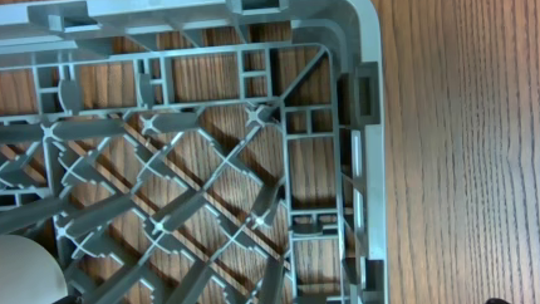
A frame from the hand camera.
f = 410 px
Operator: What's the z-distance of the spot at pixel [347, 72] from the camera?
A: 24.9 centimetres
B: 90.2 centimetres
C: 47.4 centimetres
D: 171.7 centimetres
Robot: A: 24.9 centimetres
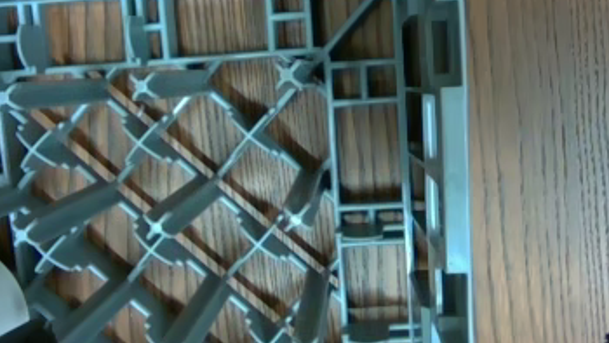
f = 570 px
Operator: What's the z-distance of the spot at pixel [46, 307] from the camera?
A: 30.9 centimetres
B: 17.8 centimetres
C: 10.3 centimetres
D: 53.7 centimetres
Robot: A: 30.9 centimetres
